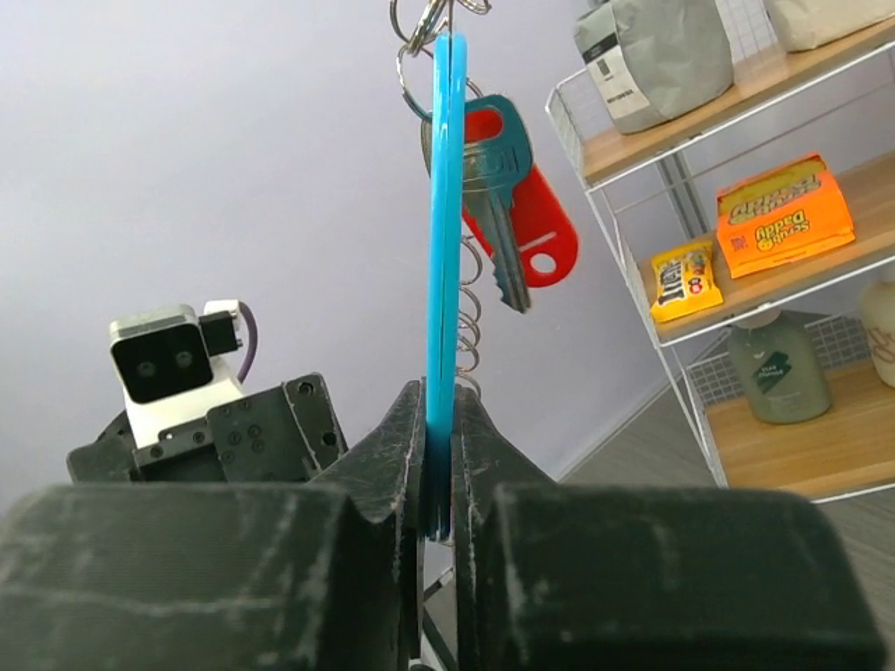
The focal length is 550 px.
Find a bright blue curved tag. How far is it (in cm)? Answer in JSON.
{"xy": [449, 97], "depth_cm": 9.3}
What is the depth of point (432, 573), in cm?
79.7
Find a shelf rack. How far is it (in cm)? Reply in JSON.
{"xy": [831, 457], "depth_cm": 58.1}
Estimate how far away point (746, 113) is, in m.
0.414
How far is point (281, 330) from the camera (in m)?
0.686
